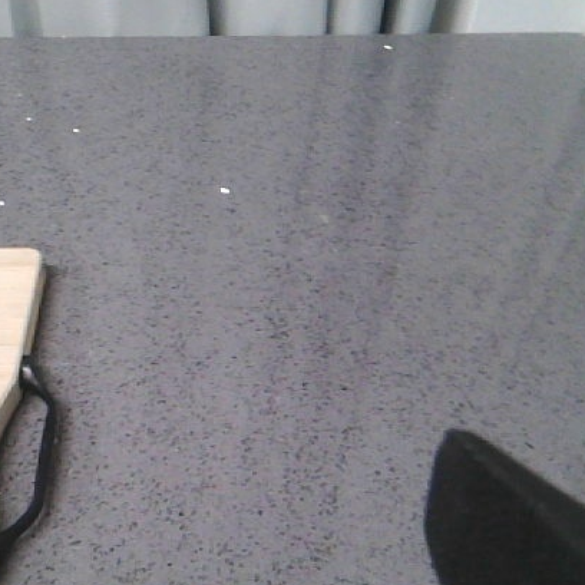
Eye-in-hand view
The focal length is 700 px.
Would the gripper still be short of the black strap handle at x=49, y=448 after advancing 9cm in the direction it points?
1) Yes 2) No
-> 1)
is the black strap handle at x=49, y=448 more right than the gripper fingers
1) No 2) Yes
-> 1)
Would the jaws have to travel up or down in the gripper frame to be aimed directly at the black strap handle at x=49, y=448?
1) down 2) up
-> 1)
